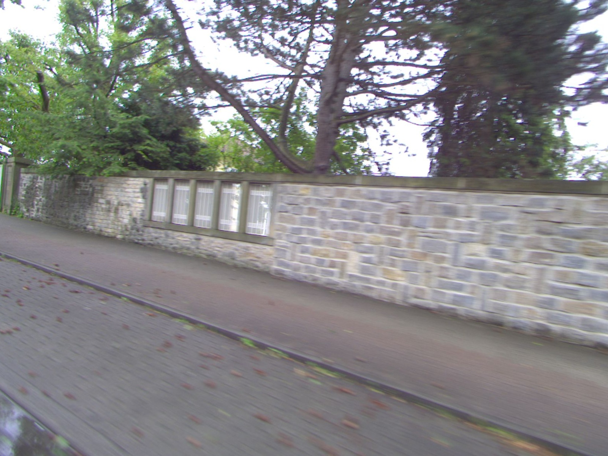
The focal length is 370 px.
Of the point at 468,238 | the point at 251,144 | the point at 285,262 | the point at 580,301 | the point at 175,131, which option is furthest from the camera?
the point at 251,144

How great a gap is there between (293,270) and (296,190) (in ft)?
5.61

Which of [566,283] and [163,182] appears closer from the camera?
[566,283]

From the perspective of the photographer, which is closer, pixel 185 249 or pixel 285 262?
pixel 285 262

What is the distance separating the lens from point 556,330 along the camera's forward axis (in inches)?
216

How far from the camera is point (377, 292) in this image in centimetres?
718

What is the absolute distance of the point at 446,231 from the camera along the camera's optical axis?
6.51 meters

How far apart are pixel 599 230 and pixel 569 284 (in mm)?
859

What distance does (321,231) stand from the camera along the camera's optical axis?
798 centimetres

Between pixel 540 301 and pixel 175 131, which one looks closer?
pixel 540 301

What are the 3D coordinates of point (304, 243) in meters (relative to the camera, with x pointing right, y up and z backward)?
(0.02, -0.33, -8.19)

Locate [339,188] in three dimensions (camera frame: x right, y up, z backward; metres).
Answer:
(0.74, 0.78, -7.78)

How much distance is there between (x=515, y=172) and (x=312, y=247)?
4628mm

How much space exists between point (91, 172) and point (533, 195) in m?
12.1

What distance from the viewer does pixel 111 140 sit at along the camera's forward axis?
14346 mm

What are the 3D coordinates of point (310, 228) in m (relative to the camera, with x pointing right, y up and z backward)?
(0.16, -0.01, -8.16)

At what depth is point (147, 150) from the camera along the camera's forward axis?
1229 cm

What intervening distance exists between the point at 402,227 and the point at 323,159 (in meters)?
3.76

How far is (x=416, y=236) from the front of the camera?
6.79 metres

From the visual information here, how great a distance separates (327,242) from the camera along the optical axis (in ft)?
25.8

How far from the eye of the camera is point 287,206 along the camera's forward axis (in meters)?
8.55

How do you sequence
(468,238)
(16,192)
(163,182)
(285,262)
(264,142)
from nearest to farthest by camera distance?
(468,238) < (285,262) < (264,142) < (163,182) < (16,192)

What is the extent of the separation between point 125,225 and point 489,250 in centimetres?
1051
